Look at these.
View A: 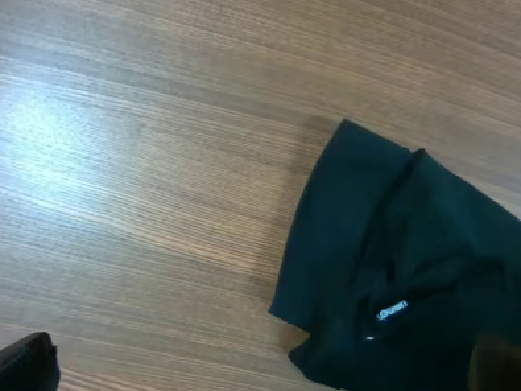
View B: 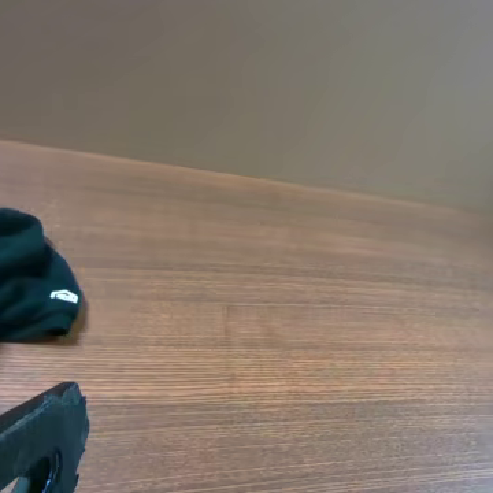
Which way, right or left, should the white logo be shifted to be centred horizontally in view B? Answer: right
